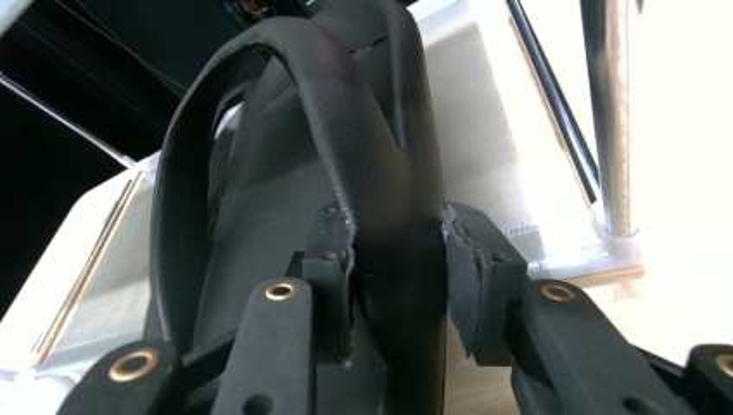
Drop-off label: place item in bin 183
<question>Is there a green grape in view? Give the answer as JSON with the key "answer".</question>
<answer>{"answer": "no"}</answer>
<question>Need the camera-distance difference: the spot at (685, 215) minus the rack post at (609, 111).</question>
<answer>5.0cm</answer>
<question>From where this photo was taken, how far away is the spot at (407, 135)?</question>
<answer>11.5cm</answer>
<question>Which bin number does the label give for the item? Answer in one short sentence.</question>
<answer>The label says bin 183.</answer>
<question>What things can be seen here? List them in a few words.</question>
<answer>Black strapped item, gripper jaws, metal posts, pale shelf</answer>
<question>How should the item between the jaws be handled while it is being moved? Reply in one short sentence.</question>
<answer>Keep a firm but gentle grip on its strap and lift it slowly so it doesn't slip or twist.</answer>
